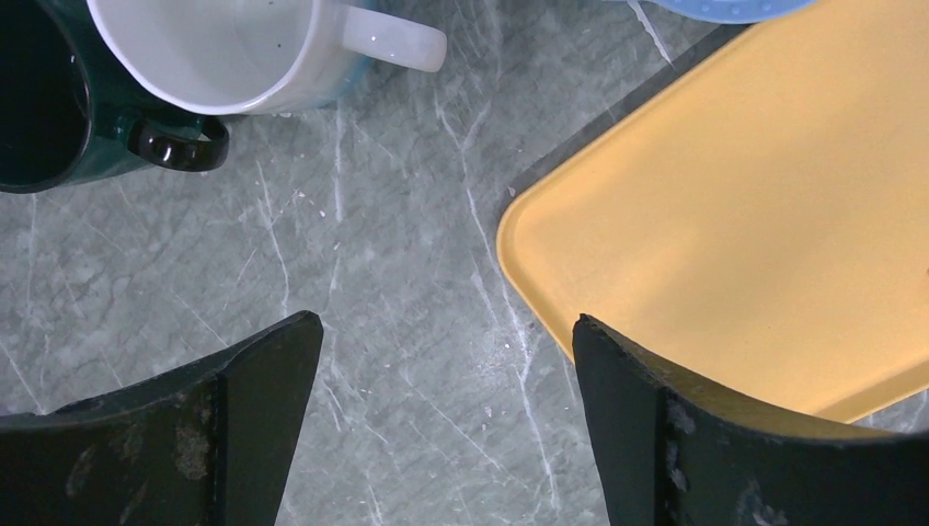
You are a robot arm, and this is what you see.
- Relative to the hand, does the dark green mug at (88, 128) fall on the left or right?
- Left, judging by the image.
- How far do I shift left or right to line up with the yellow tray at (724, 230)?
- 148 millimetres to the right, roughly.
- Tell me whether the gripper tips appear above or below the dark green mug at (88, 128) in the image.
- In the image, the gripper tips are below the dark green mug at (88, 128).
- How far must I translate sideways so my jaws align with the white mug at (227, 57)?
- Something like 109 millimetres to the left.
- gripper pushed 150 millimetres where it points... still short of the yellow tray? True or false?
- False
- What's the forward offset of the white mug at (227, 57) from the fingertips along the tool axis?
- Roughly 139 millimetres.
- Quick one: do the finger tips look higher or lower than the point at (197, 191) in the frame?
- The finger tips are lower in the frame.
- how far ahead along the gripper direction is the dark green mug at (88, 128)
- Approximately 79 millimetres.
